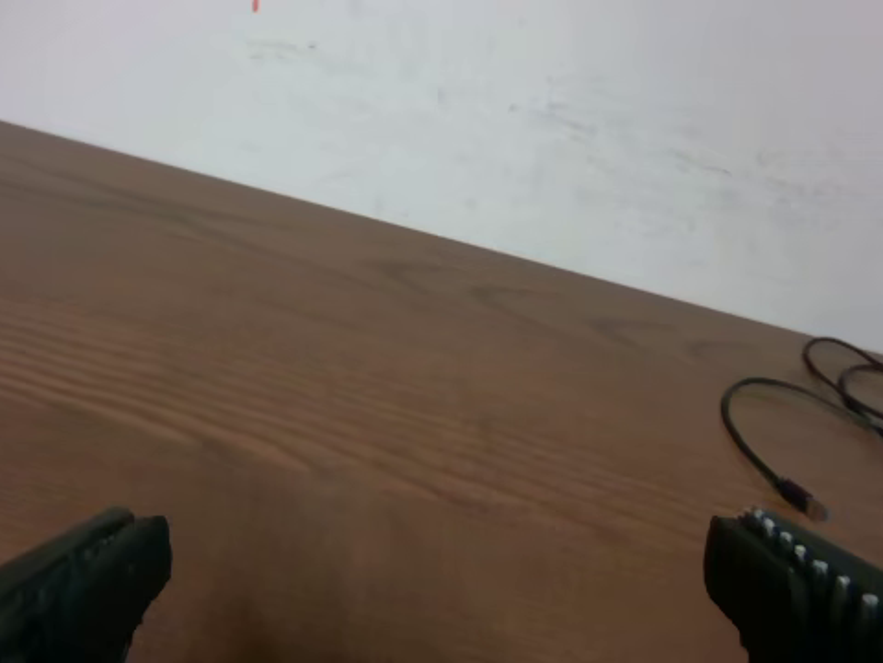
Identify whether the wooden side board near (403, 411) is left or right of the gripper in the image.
Pretty sure it's left.

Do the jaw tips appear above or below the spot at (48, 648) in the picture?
In the picture, the jaw tips are above the spot at (48, 648).

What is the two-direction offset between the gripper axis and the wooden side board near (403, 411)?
It's 24 mm left and 138 mm down in the gripper's frame.

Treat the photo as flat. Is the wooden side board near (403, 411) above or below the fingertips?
The wooden side board near (403, 411) appears above the fingertips in the photo.

